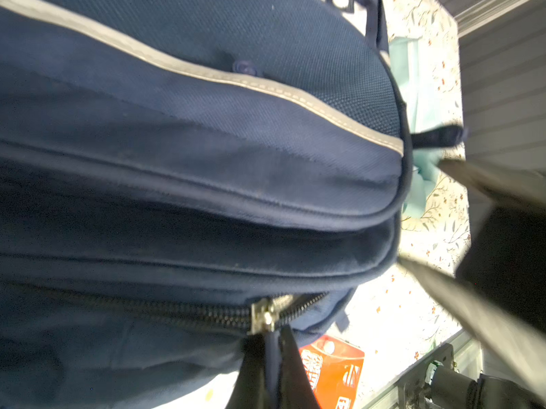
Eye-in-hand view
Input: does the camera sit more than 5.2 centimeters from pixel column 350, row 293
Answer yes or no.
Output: Yes.
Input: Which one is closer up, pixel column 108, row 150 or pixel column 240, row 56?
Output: Pixel column 108, row 150.
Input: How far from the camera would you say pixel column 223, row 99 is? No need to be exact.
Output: 8 centimeters.
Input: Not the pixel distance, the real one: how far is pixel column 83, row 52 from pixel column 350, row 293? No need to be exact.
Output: 13 centimeters.
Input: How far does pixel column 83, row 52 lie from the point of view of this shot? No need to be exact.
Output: 7 centimeters.
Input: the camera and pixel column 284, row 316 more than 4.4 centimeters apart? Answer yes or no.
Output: Yes.
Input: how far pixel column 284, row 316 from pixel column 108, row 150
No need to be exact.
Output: 7 centimeters.
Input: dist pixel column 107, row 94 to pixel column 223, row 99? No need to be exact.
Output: 4 centimeters.
